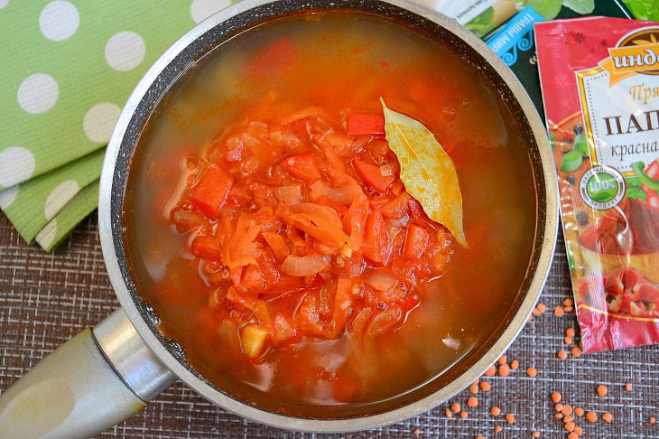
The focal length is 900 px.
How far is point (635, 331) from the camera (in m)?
0.423
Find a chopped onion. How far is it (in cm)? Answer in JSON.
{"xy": [304, 265], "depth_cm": 35.1}
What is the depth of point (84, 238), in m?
0.426
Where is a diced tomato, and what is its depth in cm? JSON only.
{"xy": [376, 238], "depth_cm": 35.6}
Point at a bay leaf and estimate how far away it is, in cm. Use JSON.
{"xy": [425, 170], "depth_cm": 36.0}
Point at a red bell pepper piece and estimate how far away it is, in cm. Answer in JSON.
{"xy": [211, 191], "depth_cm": 36.1}
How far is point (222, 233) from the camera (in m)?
0.362
